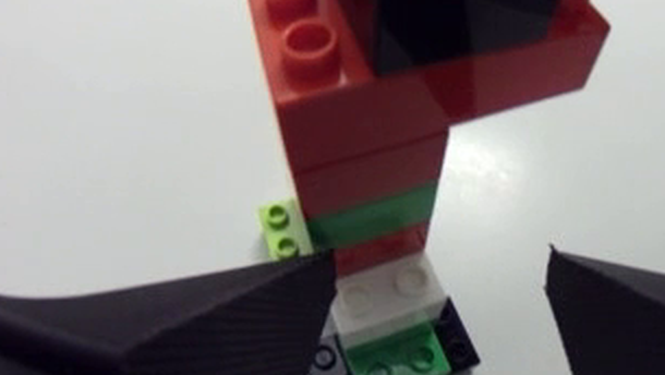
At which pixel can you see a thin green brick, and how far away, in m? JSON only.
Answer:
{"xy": [373, 227], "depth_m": 0.121}

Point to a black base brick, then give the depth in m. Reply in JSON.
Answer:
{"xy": [458, 343], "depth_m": 0.180}

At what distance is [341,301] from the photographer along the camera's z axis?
0.14 meters

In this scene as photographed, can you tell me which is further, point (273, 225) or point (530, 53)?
point (273, 225)

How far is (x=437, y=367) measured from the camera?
16.1 cm

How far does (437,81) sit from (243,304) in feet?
0.16

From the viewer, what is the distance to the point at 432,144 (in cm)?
9.6

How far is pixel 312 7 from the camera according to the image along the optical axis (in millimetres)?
83

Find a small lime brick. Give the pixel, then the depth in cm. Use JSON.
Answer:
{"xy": [282, 232], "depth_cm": 20.6}

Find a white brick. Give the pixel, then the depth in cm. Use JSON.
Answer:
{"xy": [389, 295], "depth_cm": 13.8}

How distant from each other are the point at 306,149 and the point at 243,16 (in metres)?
0.26

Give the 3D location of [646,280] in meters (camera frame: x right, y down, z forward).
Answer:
(0.057, 0.019, 0.077)

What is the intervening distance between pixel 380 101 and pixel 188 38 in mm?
259

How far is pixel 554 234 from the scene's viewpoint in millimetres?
221

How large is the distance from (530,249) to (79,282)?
22.0 cm

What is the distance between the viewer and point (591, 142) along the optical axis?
0.25 m

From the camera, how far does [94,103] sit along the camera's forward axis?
28.0 centimetres

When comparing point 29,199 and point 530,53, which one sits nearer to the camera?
point 530,53

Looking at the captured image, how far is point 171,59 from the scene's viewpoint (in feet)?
0.97

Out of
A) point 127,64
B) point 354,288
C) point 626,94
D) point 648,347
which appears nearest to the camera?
point 648,347

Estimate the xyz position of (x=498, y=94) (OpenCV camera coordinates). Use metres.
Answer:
(0.030, -0.017, 0.087)
